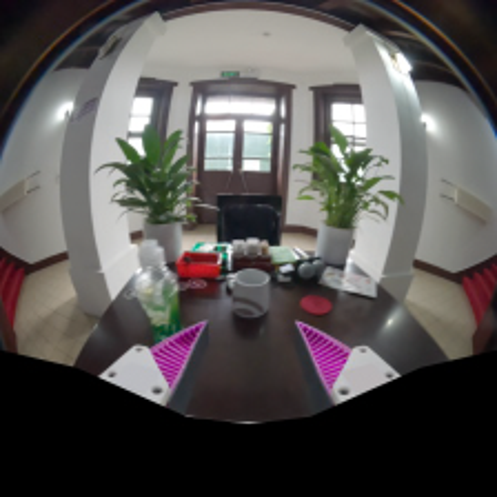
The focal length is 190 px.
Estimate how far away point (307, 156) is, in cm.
321.9
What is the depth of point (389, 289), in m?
1.20
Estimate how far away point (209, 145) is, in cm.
342.4
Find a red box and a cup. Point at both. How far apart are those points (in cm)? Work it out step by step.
Red box: pixel (200, 267), depth ≈ 59.3 cm
Cup: pixel (251, 291), depth ≈ 42.6 cm
Difference in the image plane ≈ 16.2 cm
Depth difference = 59.3 - 42.6 = 16.7 cm
Distance = √(difference in the image plane² + depth difference²) = √(16.2² + 16.7²) = 23.3 cm
